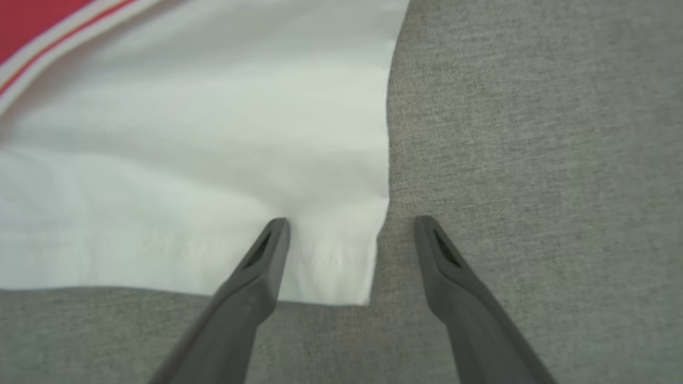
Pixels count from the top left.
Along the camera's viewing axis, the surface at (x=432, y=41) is 11 centimeters out.
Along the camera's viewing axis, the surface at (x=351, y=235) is 10 centimeters out.
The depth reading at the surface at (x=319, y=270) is 10 centimeters.
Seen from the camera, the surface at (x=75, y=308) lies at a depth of 10 centimeters.
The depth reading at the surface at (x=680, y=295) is 9 centimeters.
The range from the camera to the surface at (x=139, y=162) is 10 centimeters.
